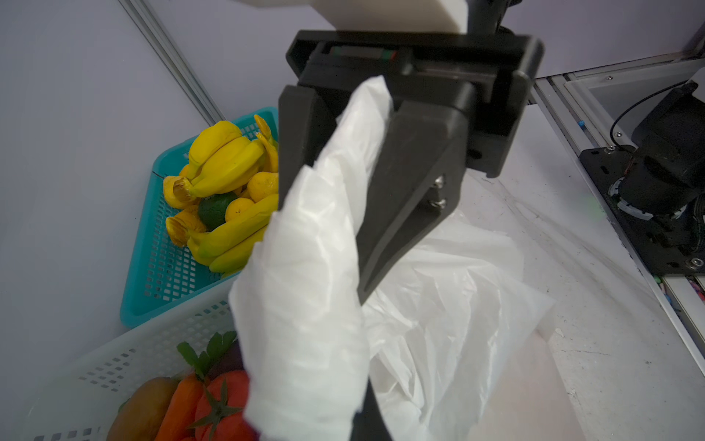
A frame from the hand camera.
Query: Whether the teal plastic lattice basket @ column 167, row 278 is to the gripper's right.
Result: No.
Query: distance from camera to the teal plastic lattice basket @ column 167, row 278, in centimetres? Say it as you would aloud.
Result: Thirty-eight centimetres.
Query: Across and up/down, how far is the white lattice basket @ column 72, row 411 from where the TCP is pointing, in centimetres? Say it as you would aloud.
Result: Left: thirty-two centimetres / down: twenty-three centimetres.
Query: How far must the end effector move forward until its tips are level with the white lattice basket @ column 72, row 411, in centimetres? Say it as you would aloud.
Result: Eleven centimetres.
